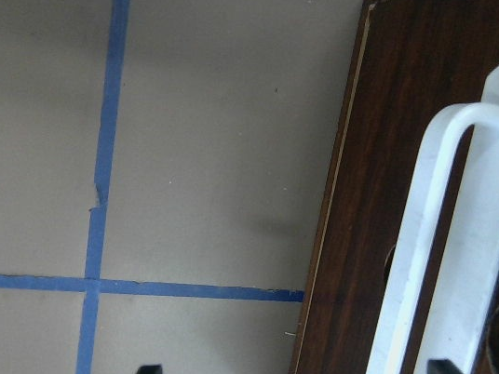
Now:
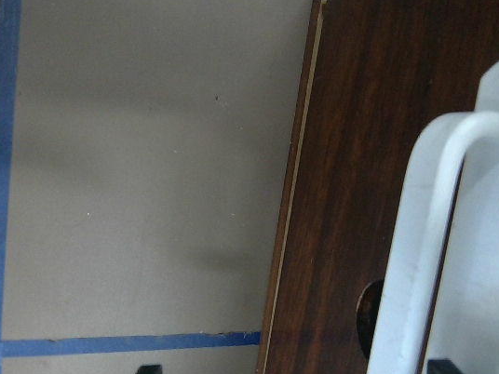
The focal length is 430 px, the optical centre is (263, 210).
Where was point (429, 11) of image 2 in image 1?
[454, 22]
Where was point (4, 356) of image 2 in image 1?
[101, 292]
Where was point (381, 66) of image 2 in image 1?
[414, 65]
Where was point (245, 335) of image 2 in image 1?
[290, 292]
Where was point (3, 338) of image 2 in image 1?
[101, 277]
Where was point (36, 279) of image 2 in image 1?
[128, 232]
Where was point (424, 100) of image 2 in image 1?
[446, 94]
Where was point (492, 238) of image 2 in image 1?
[485, 199]
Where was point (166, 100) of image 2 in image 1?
[234, 91]
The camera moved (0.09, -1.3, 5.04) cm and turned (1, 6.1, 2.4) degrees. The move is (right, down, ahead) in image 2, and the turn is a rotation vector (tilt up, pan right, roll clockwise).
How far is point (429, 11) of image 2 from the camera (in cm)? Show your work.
In image 1: (454, 22)
Lens distortion: small
Corrected for the turn = (454, 22) rotated by (-1, -6.1, -2.4) degrees = (393, 31)
Shift in x = 393 − 429 = -36 px
Pixels from centre = 393 − 263 = 130 px
Depth = (focal length × move right − pixels from centre × move ahead) ÷ shift = (430 × 0.09 − 130 × 5.04) ÷ (-36) = (38.7 − 655.2) ÷ (-36) = -616.5 ÷ (-36) = 17.1 cm
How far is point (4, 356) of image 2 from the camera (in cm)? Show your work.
In image 1: (101, 292)
Lens distortion: small
Corrected for the turn = (101, 292) rotated by (-1, -6.1, -2.4) degrees = (50, 312)
Shift in x = 50 − 4 = 46 px
Pixels from centre = 50 − 263 = -213 px
Depth = (focal length × move right − pixels from centre × move ahead) ÷ shift = (430 × 0.09 − (-213) × 5.04) ÷ 46 = (38.7 − (-1073.52)) ÷ 46 = 1112.22 ÷ 46 = 24.2 cm
